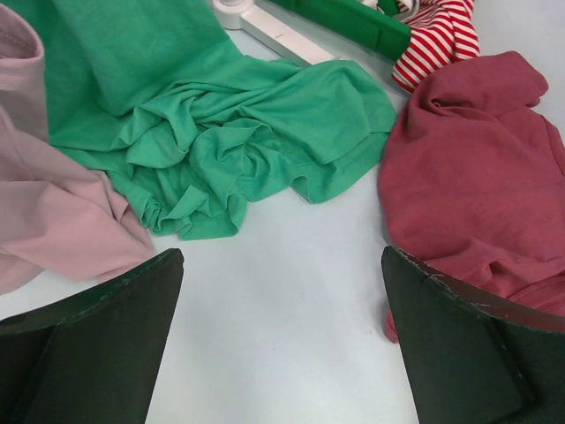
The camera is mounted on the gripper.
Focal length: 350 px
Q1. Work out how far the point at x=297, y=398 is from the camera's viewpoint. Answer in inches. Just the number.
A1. 13.0

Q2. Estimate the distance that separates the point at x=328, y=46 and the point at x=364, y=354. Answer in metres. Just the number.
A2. 0.380

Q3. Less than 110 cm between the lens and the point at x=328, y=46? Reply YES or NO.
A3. YES

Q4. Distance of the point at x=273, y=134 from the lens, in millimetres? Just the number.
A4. 395

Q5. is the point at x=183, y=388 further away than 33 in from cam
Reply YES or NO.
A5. NO

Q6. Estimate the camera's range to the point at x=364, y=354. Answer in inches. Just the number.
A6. 13.4

